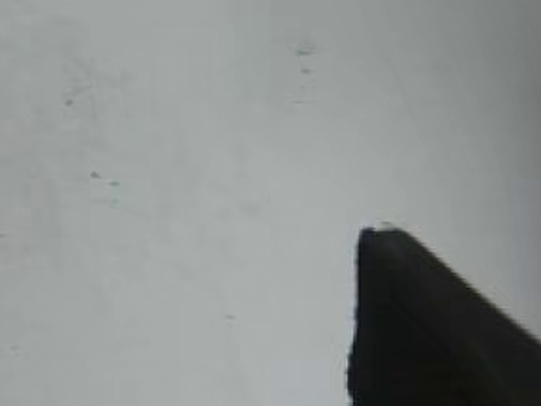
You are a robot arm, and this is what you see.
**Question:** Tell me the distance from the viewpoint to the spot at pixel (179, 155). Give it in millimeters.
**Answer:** Close to 407 mm.

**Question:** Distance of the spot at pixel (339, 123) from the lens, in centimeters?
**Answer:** About 40 cm.

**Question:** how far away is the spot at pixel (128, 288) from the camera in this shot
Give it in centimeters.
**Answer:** 42 cm or so.

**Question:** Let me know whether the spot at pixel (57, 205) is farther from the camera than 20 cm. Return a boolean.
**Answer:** True

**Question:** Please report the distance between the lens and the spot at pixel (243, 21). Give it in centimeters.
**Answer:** I'd estimate 40 cm.

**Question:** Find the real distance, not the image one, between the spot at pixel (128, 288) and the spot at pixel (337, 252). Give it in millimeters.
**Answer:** About 94 mm apart.

